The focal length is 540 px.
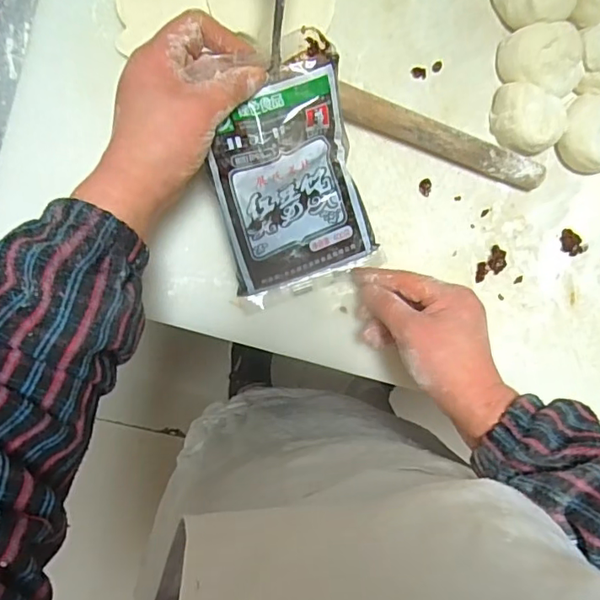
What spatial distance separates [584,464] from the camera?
0.961 feet

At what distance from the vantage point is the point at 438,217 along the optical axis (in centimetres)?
43.7

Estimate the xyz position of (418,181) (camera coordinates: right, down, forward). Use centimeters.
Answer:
(9.4, -9.4, 43.1)

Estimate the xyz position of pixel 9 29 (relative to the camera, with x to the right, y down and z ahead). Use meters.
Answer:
(-0.217, -0.202, 0.404)

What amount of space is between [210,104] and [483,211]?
241mm

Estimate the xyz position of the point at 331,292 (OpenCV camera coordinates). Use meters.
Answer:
(0.025, -0.006, 0.431)

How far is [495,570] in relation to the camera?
0.174 m

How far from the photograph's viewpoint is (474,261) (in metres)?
0.442

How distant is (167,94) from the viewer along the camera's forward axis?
12.11 inches

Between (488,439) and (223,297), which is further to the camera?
(223,297)

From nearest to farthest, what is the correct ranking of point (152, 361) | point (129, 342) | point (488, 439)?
point (129, 342), point (488, 439), point (152, 361)

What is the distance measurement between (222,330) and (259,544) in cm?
22.9

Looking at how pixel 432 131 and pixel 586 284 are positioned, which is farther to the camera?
pixel 586 284

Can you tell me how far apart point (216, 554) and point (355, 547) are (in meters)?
0.052

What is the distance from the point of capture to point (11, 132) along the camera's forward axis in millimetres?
394

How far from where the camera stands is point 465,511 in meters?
0.214

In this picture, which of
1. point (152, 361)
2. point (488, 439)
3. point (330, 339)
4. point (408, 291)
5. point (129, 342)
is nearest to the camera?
point (129, 342)

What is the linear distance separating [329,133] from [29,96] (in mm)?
219

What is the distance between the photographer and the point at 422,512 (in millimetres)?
216

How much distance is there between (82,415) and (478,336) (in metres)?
0.250

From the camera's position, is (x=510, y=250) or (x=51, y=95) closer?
(x=51, y=95)

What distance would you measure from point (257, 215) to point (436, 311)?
14.0cm

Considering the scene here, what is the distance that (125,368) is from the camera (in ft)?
3.795
